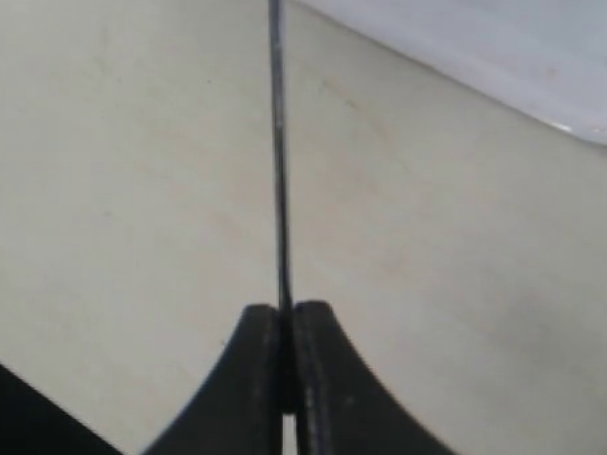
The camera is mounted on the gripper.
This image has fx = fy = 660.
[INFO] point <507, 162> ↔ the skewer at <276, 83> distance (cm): 7
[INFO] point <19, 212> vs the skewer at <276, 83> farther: point <19, 212>
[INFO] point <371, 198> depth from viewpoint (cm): 20
